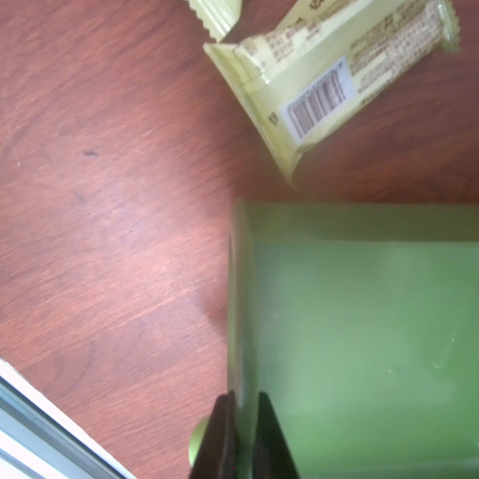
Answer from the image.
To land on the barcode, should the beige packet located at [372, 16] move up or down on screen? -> down
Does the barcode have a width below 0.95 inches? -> yes
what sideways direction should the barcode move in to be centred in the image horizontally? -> left
